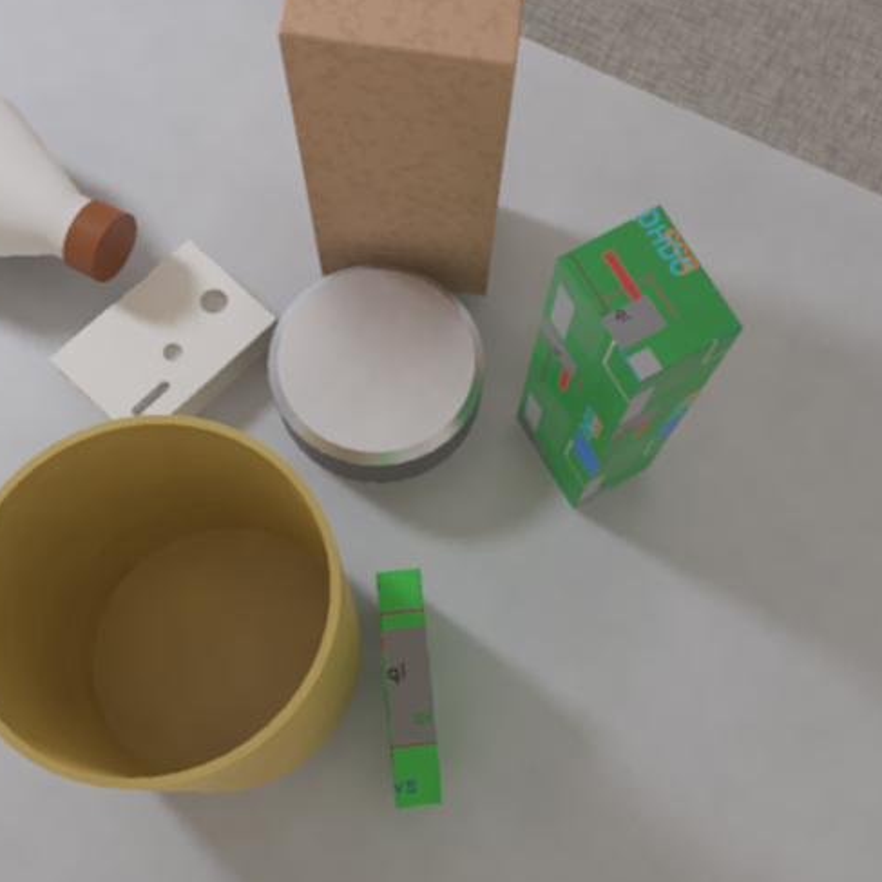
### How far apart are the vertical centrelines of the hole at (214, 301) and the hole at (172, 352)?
1.1 inches

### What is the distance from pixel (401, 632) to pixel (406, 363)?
4.4 inches

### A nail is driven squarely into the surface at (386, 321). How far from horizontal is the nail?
90 deg

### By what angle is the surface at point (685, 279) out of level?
0 deg

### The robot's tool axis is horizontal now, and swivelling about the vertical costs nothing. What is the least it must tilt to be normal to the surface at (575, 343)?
0 deg

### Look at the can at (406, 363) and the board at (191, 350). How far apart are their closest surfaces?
0.2 inches

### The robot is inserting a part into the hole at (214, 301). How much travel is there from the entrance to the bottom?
0.3 inches

